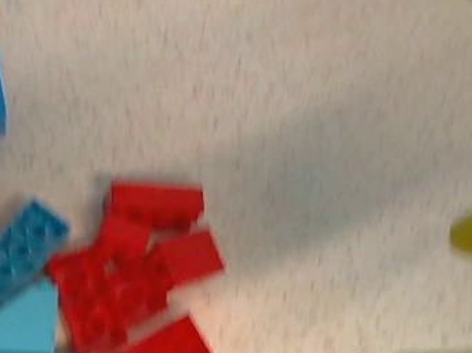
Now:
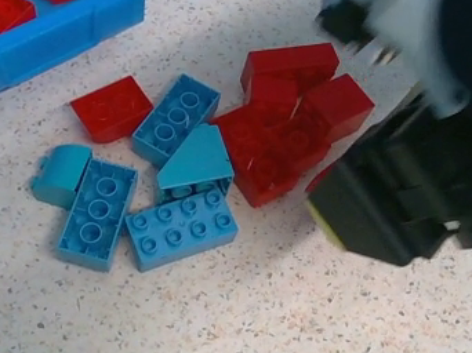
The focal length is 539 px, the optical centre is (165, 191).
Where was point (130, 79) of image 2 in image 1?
out of view
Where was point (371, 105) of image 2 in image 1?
[221, 266]
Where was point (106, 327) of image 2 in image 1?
out of view
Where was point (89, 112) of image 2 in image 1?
out of view
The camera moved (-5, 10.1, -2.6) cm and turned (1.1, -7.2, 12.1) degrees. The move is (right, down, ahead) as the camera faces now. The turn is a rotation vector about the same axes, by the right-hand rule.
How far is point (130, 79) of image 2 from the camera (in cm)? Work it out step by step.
In image 1: out of view, so can't triangulate
Depth ≈ 37.1 cm
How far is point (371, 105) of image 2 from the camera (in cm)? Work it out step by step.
In image 1: (221, 266)
Lens distortion: small
Corrected for the turn = (221, 266) rotated by (-1.1, 7.2, -12.1) degrees = (307, 257)
Parallax in y = 257 - 105 = 152 px
Pixels from centre = 257 - 191 = 66 px
Depth = (focal length * move down - pixels from centre * move ahead) / parallax = (539 * 10.1 - 66 * (-2.6)) / 152 = (5443.9 - (-171.6)) / 152 = 5615.5 / 152 = 36.9 cm
